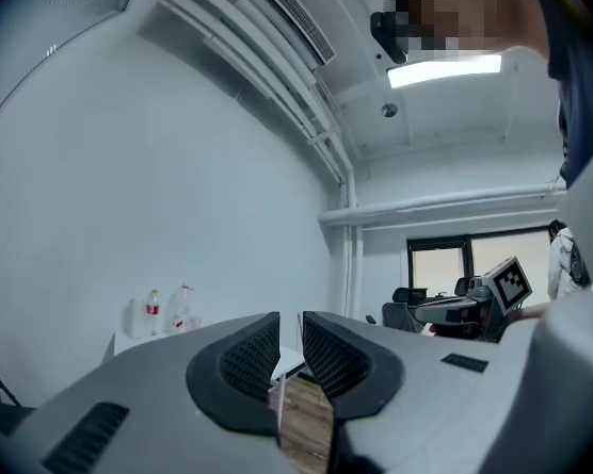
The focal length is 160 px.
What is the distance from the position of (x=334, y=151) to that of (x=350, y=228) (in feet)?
3.818

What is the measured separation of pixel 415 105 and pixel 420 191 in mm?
1243

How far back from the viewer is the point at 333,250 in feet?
8.418

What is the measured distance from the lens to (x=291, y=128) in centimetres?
197.7

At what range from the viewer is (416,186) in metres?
2.008

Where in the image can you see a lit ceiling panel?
(445, 69)

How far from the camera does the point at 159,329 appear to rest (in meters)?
0.662

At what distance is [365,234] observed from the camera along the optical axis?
2.388m

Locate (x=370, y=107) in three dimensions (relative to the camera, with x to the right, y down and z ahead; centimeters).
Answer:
(107.3, -185.0, 181.3)

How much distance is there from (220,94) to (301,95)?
2.548ft

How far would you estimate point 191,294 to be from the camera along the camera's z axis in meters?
0.805

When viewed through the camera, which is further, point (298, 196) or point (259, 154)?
point (298, 196)

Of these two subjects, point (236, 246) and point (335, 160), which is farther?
point (335, 160)

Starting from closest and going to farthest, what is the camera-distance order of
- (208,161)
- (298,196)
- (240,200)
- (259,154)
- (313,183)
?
(208,161)
(240,200)
(259,154)
(298,196)
(313,183)

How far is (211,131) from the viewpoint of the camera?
103.4 cm

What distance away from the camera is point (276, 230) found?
158.4 cm

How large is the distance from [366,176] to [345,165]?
0.472 metres

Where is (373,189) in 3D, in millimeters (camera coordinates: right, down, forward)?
(1205, -743, 2325)
